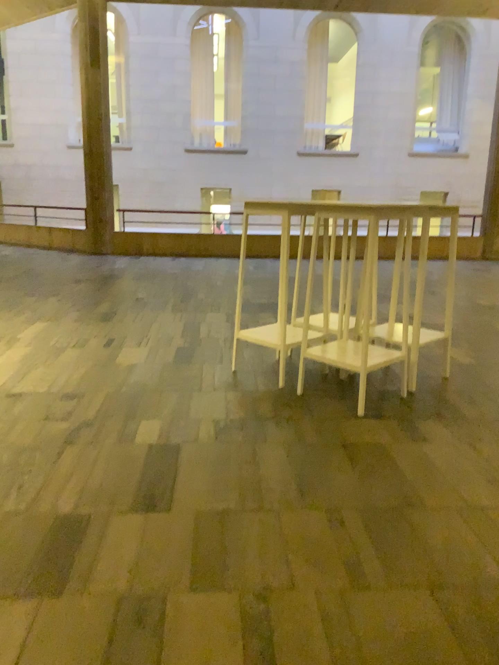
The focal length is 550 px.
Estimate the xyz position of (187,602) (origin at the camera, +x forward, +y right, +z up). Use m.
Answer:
(1.63, -0.18, -0.82)

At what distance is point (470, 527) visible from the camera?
79.6 inches

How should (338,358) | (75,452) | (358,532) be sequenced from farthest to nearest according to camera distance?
(338,358), (75,452), (358,532)

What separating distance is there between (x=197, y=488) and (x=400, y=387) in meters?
1.69

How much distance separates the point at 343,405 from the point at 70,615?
6.54 ft

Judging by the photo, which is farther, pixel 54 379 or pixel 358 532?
pixel 54 379

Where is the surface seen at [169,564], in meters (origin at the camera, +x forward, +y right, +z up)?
(1.80, -0.26, -0.78)

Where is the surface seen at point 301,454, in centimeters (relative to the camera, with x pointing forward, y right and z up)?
(258, 25, -61)

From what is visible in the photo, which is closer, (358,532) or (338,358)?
(358,532)

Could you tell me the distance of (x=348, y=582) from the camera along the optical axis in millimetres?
1734

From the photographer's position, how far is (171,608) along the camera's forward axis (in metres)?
1.61

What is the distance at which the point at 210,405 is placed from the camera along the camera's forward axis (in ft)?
10.3

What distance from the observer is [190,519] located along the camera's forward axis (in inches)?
80.5

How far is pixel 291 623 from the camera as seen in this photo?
1569 millimetres

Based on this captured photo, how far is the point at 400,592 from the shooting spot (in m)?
1.70

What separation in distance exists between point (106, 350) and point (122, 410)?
46.3 inches

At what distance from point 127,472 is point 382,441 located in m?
1.24

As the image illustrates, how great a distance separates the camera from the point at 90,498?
2174mm

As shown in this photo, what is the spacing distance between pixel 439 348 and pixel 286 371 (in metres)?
1.34

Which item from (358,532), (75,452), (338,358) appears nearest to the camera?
(358,532)

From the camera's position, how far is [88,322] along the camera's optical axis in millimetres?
4945

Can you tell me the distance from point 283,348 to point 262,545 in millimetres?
1931
